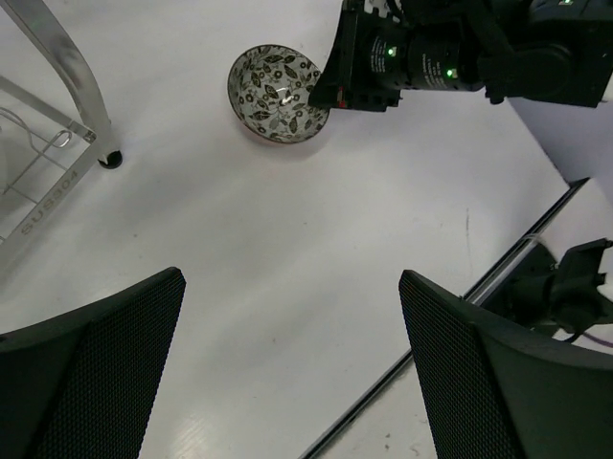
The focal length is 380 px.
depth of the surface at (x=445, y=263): 49.9 centimetres
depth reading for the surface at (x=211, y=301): 38.8 centimetres
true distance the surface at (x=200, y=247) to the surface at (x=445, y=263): 31.6 centimetres
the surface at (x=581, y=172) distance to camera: 64.0 centimetres
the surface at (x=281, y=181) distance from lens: 44.8 centimetres
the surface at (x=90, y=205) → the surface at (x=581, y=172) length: 74.7 centimetres
